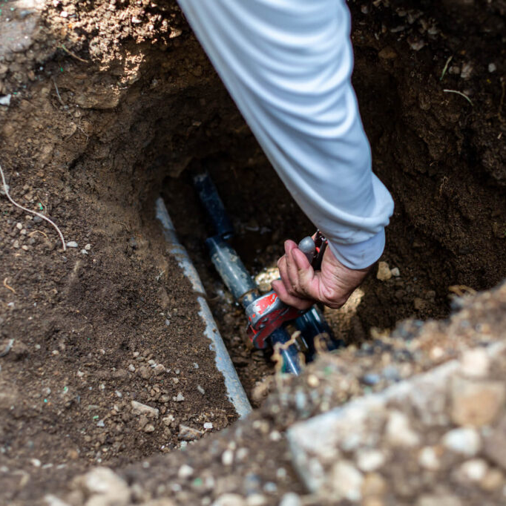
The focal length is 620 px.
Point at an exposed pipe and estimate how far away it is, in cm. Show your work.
Pixel: (205, 315)
Edge pixels: (157, 198), (245, 414)
Size in pixels = sqrt((245 - 157)^2 + (414 - 198)^2) = 233 px
Actual size ≈ 32.3 cm
Distance from the camera = focal length * actual size / size in pixels = 620 * 32.3 / 233 = 85.9 cm
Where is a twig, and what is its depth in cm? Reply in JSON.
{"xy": [10, 194], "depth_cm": 69.8}
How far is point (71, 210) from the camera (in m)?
0.742
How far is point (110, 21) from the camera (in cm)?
71.3
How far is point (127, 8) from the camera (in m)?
0.717
